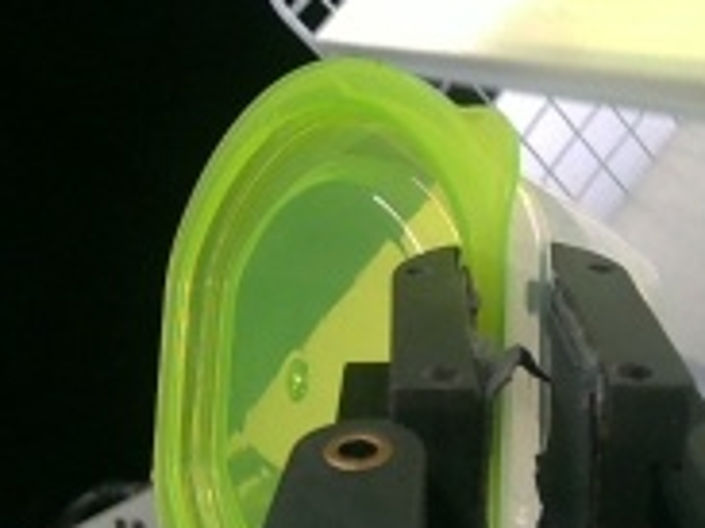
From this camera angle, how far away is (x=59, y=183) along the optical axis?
45.68 inches

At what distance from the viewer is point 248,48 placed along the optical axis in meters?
1.181

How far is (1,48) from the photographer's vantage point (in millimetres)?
1080

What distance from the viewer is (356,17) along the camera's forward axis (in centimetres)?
33.5

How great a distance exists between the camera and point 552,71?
210 millimetres

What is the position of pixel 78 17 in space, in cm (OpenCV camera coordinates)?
(-34.2, -31.2, 109.6)

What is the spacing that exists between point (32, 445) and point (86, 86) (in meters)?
0.529

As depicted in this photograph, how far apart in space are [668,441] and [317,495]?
0.033 m

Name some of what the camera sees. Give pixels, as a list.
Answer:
- round container (290, 329)

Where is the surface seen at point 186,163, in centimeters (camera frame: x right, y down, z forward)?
(-23.0, -14.1, 120.9)

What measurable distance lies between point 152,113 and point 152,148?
0.048 metres

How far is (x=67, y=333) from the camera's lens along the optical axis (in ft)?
4.047

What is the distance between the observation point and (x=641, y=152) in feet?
1.488

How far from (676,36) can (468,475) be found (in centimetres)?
13.5

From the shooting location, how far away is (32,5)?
107.4 cm
